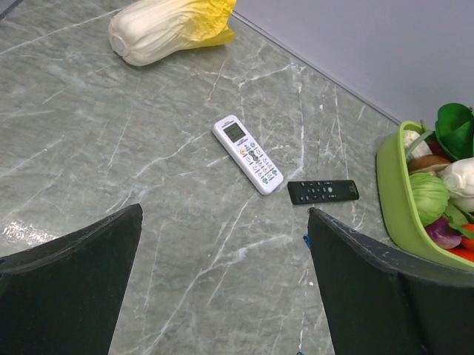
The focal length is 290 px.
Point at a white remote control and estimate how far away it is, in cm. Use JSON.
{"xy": [229, 131], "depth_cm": 43.5}
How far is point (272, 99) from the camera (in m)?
0.54
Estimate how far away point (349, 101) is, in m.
0.66
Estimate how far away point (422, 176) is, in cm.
51.7
